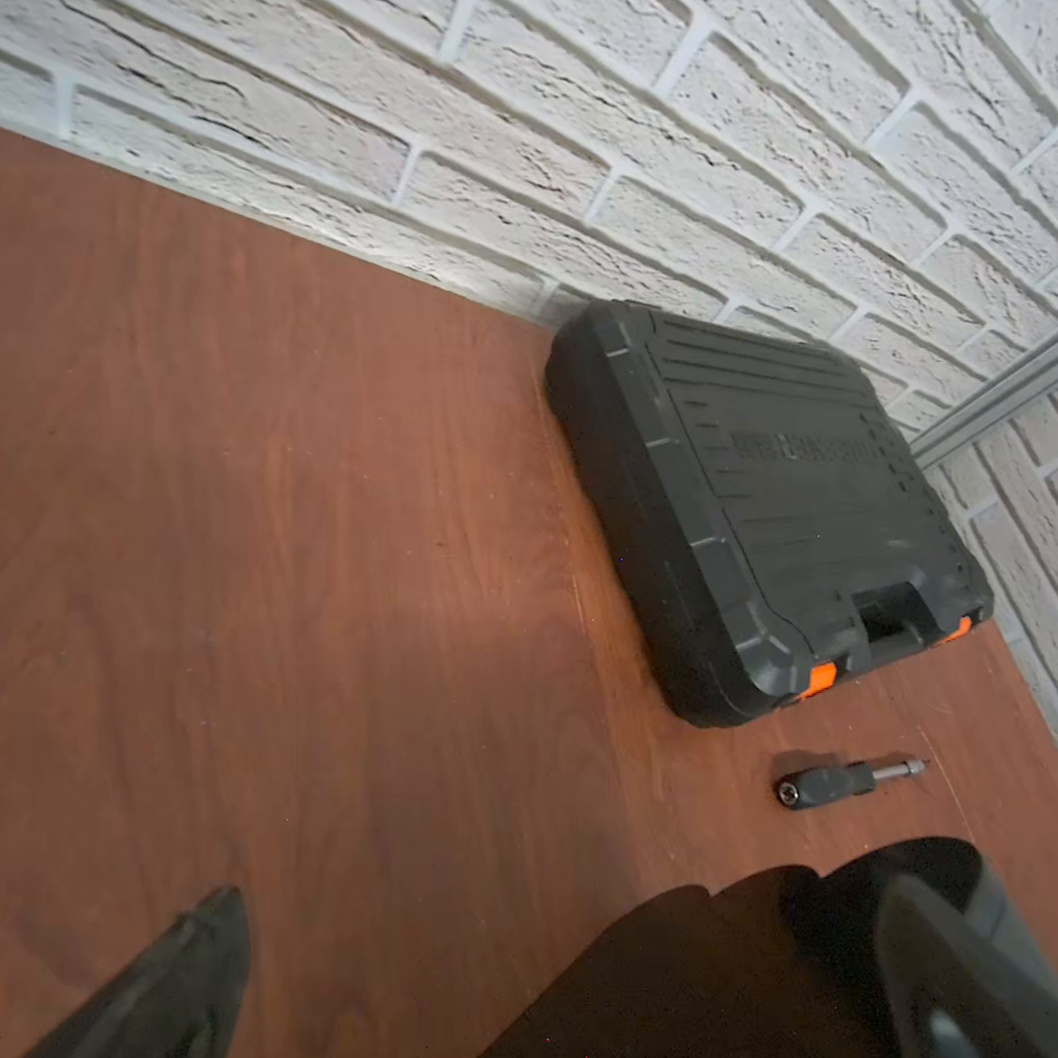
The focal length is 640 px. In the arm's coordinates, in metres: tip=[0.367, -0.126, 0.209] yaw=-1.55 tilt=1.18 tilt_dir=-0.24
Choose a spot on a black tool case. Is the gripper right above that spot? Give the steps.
Black tool case: at (795, 567)
Spot straight below the gripper: (282, 985)
Offset right in the picture ≈ 0.235 m
Offset up in the picture ≈ 0.205 m
Picture right, in the arm's axes = (cos(yaw), sin(yaw)) = (cos(-1.55), sin(-1.55)) = (0.021, -1.000)
Picture up, in the arm's axes = (-sin(yaw), cos(yaw)) = (1.000, 0.021)
Move = offset right × picture right + offset up × picture up = 0.235 × (0.021, -1.000) + 0.205 × (1.000, 0.021) = (0.210, -0.231) m
New position = tip + move = (0.367, -0.126) + (0.210, -0.231) = (0.577, -0.357) m
Distance to move = √(0.210² + (-0.231)²) = 0.312 m
Lined up (within 0.02 m)? 0.312 ≥ 0.02, so no
